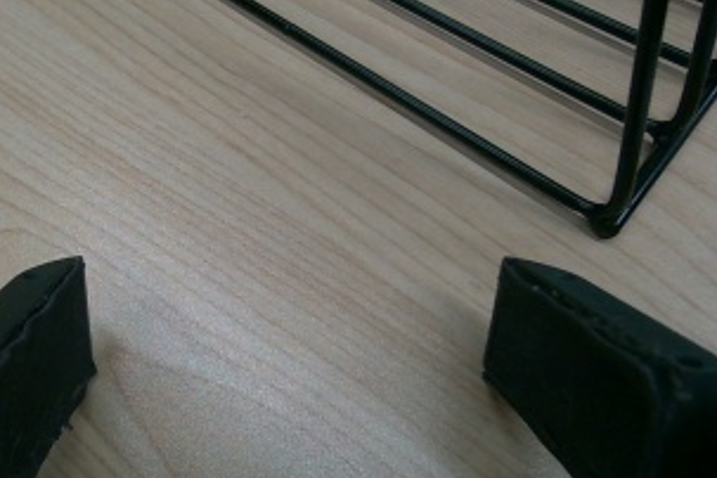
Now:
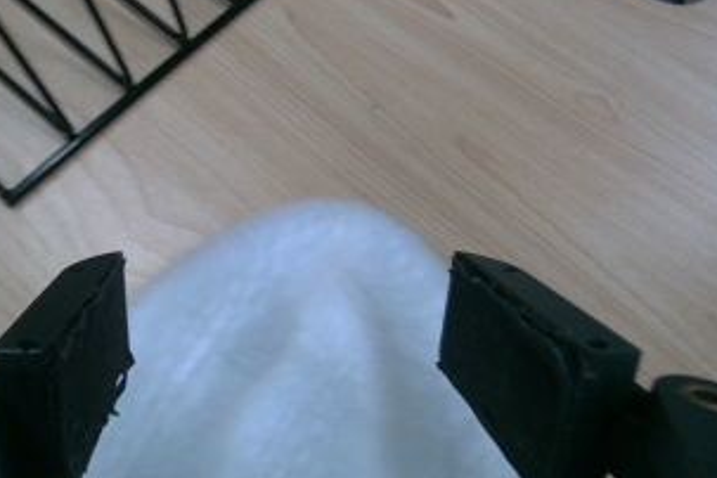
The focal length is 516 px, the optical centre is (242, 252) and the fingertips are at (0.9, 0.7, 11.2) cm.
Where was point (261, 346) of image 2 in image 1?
out of view
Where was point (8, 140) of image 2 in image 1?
[550, 144]
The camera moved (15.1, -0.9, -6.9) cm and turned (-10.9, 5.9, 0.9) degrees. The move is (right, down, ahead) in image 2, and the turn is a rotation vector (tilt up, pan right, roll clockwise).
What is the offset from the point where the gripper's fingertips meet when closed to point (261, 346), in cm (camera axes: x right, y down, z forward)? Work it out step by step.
Same point in image 1: out of view, so can't triangulate
Estimated depth ≈ 17.7 cm
Right of the camera = (x - centre x) · depth / focal length = (261 - 242) · 17.7 / 516 = 0.7 cm
Down from the camera = (y - centre y) · depth / focal length = (346 - 252) · 17.7 / 516 = 3.2 cm
Offset = (right, down, depth) - fingertips = (0.7, 3.2, 17.7) - (0.9, 0.7, 11.2) = (-0.2, 2.5, 6.5) cm
If I closed now, would that point be between the fingertips? no
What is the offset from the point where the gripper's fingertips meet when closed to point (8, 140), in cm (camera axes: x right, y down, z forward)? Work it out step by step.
Same point in image 1: (550, 144)
Lens distortion: small
Without the rotation = (550, 144) rotated by (10.9, -5.9, -0.9) degrees = (495, 41)
Parallax in x = 495 - 8 = 487 px
Pixels from centre = 495 - 242 = 253 px
Depth = (focal length · move right - pixels from centre · move ahead) / parallax = (516 · 15.1 - 253 · (-6.9)) / 487 = (7791.6 - (-1745.7)) / 487 = 9537.3 / 487 = 19.6 cm
Right of the camera = (x - centre x) · depth / focal length = (8 - 242) · 19.6 / 516 = -8.9 cm
Down from the camera = (y - centre y) · depth / focal length = (140 - 252) · 19.6 / 516 = -4.3 cm
Offset = (right, down, depth) - fingertips = (-8.9, -4.3, 19.6) - (0.9, 0.7, 11.2) = (-9.8, -5.0, 8.4) cm
If I closed now, would that point be between the fingertips? no
